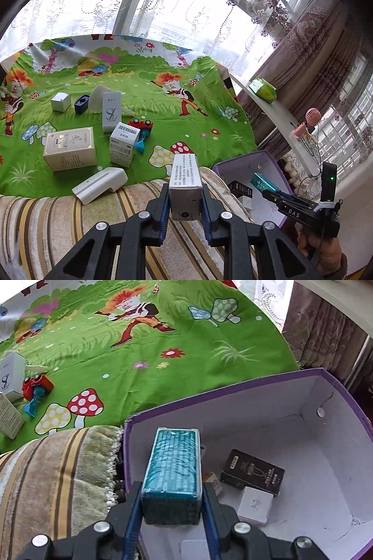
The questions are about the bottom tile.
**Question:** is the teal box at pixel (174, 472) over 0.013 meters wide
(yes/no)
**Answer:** yes

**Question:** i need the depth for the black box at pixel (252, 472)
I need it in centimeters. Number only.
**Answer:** 26.2

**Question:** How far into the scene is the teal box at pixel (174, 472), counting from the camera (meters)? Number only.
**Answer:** 0.114

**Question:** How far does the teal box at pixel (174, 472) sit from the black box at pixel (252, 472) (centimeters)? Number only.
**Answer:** 18.4

